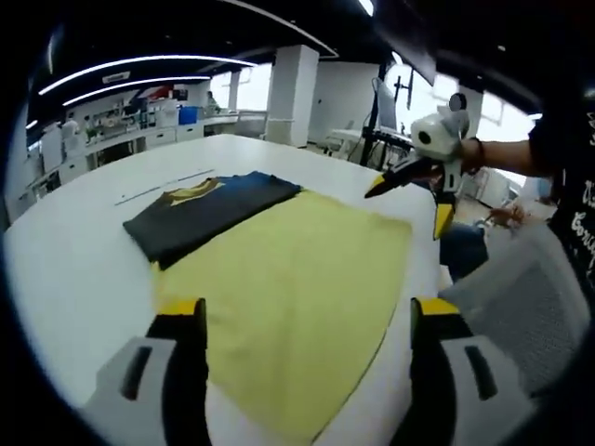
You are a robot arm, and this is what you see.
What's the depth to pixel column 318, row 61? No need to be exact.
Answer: 3.8 m
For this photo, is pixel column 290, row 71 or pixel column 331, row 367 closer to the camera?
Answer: Pixel column 331, row 367
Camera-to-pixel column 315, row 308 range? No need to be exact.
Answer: 0.2 m
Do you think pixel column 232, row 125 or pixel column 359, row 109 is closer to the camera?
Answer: Pixel column 232, row 125
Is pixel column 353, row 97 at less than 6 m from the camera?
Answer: Yes
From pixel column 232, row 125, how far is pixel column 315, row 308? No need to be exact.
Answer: 2.9 m
